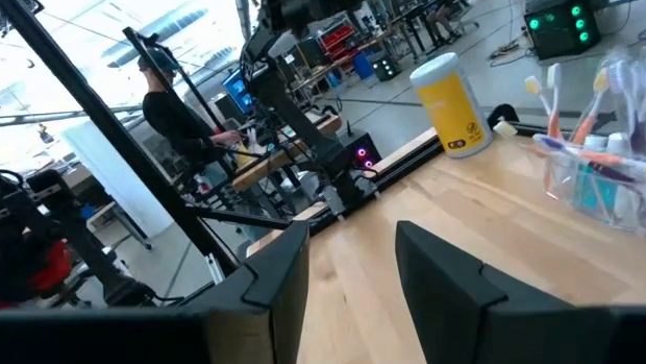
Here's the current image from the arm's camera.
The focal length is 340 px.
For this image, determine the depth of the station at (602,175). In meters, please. 0.376 m
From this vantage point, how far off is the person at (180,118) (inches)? 85.1 in
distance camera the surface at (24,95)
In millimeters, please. 3997 mm
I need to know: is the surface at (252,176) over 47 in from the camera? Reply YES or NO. YES
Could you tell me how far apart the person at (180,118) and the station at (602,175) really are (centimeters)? 220.4 cm
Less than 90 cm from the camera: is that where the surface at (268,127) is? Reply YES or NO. NO
